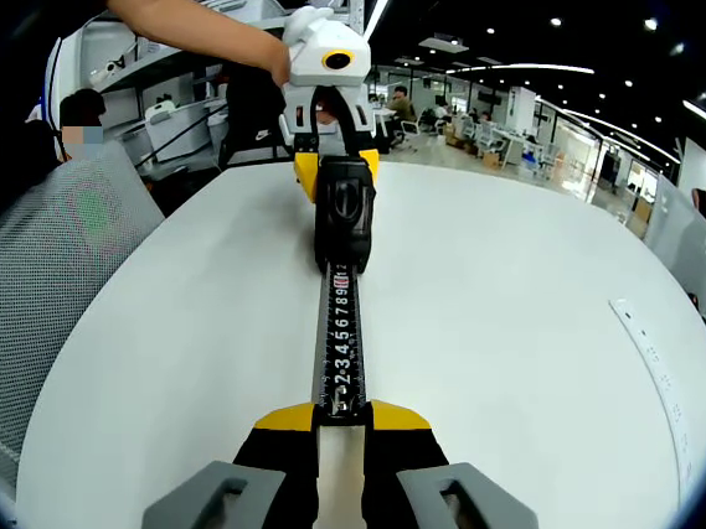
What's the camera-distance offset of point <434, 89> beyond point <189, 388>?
450.7 cm.
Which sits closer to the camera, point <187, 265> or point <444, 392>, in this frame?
Point <444, 392>.
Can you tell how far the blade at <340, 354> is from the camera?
13.5 cm.
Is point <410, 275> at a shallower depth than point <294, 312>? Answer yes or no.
No.
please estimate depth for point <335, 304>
16.6 cm.
